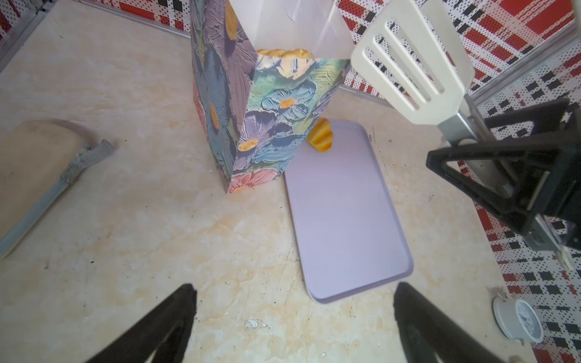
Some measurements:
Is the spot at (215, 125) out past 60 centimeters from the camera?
no

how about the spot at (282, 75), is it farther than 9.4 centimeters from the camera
yes

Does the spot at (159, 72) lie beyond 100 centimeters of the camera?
no

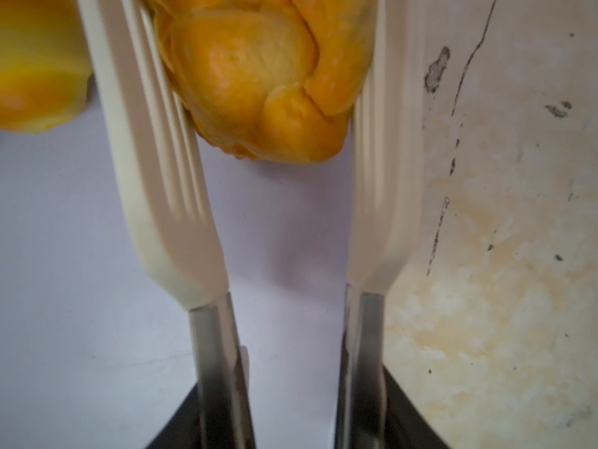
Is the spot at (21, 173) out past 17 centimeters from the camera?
no

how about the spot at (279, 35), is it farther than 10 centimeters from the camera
no

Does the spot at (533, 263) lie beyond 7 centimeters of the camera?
yes

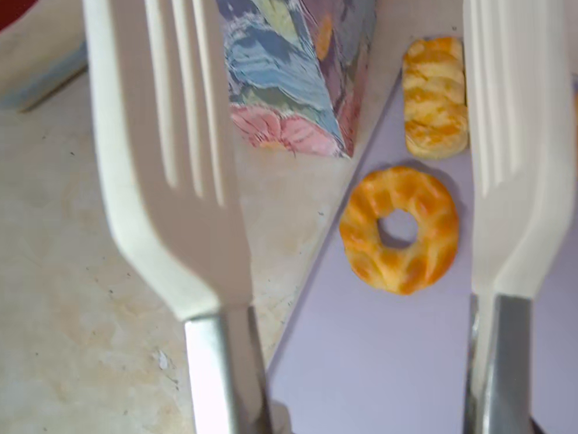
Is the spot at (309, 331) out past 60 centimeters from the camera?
no

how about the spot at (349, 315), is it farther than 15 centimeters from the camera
yes

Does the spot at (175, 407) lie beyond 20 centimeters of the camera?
yes

